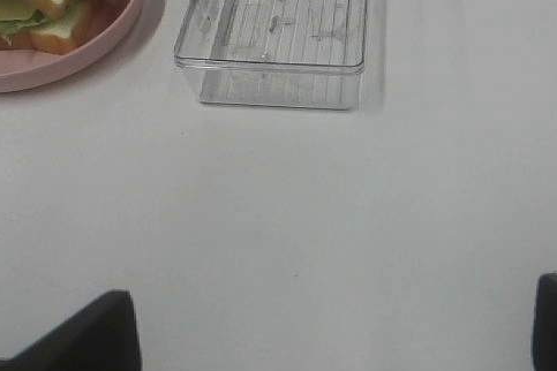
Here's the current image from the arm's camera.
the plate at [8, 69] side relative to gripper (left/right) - left
